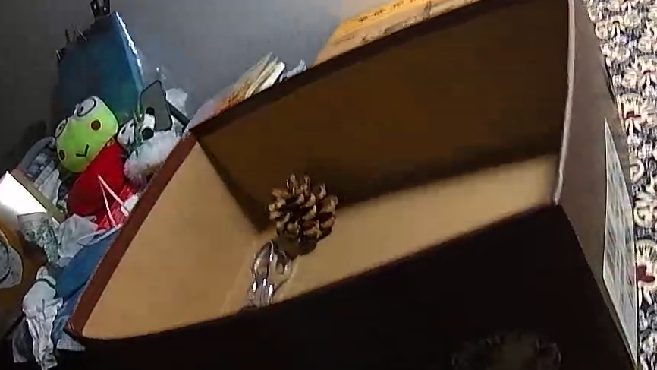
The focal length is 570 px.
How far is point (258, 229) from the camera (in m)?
0.474
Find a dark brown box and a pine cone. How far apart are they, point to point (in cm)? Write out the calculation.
Dark brown box: at (468, 143), depth: about 38.4 cm
Pine cone: at (303, 211), depth: about 40.5 cm
Offset in the image plane: about 12.5 cm
Depth offset = 40.5 - 38.4 = 2.1 cm
Straight-line distance = sqrt(offset in the image plane^2 + depth offset^2) = sqrt(12.5^2 + 2.1^2) = 12.7 cm
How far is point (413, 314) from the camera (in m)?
0.194
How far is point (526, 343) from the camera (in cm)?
20.0
